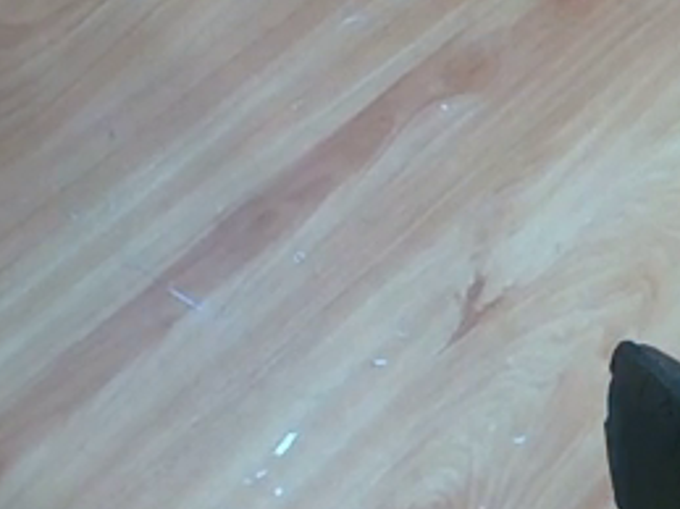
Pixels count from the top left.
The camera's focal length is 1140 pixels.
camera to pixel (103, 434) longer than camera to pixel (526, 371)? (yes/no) no
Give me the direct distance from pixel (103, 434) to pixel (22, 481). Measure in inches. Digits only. 1.0
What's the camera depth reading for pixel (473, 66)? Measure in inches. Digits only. 14.3
